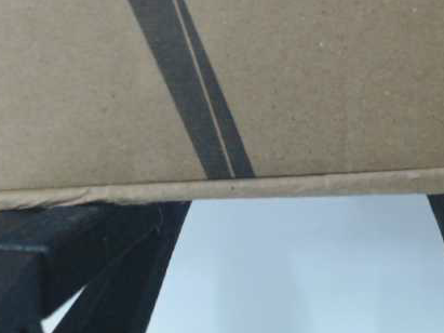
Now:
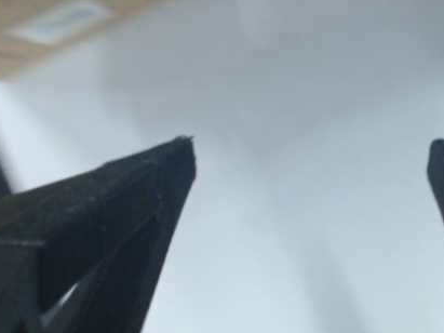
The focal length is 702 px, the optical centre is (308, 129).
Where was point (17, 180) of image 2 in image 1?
hidden
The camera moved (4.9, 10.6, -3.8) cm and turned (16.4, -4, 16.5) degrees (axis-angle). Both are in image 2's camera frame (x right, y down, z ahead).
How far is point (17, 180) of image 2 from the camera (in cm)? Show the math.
In image 1: hidden, so can't triangulate
Depth by eye ≈ 26.0 cm
